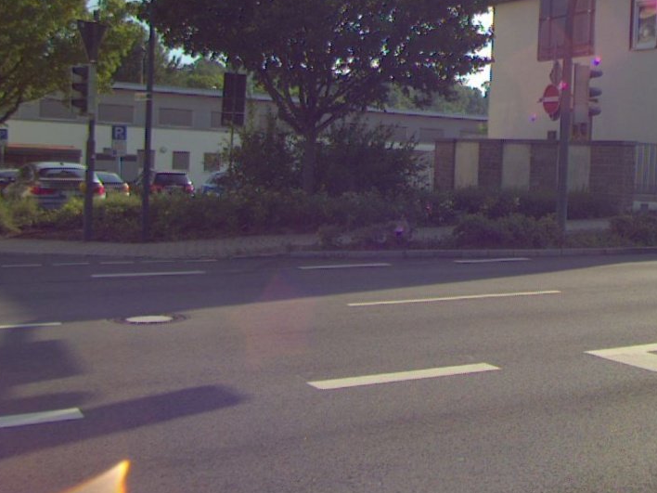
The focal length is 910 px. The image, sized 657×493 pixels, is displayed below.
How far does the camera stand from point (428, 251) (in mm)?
15527

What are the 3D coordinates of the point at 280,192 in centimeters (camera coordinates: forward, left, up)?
(1899, 94, 106)

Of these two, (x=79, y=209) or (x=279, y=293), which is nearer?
(x=279, y=293)

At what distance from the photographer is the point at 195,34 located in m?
19.4

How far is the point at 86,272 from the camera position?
40.3ft

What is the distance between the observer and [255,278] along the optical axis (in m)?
11.9

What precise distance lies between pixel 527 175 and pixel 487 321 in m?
16.0

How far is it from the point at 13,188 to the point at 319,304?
46.7 feet

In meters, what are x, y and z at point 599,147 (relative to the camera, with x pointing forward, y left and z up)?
(21.74, -6.65, 2.32)

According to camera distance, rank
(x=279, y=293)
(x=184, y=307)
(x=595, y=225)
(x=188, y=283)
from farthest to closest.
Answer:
(x=595, y=225) → (x=188, y=283) → (x=279, y=293) → (x=184, y=307)

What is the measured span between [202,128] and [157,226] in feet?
101

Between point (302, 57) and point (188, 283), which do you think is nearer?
point (188, 283)

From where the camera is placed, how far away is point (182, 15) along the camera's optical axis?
61.5 ft

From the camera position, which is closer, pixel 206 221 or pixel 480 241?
pixel 480 241

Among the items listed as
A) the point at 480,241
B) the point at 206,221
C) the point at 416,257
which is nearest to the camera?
the point at 416,257

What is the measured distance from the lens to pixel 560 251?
15543 mm

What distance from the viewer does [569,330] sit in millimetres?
8144

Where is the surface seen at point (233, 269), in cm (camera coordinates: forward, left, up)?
(1273, 125, -29)

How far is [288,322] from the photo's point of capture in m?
8.82

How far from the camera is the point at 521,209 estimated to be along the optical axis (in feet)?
57.4

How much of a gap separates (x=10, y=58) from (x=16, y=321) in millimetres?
15424

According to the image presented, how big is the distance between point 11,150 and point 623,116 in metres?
25.0

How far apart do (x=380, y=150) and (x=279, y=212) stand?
2835 millimetres
